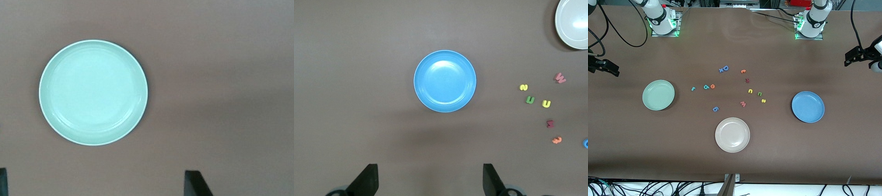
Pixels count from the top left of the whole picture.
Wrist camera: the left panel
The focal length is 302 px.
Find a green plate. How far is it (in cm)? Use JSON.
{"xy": [93, 93], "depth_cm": 57.1}
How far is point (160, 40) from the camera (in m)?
0.564
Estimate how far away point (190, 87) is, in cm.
58.2
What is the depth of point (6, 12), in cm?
54.3
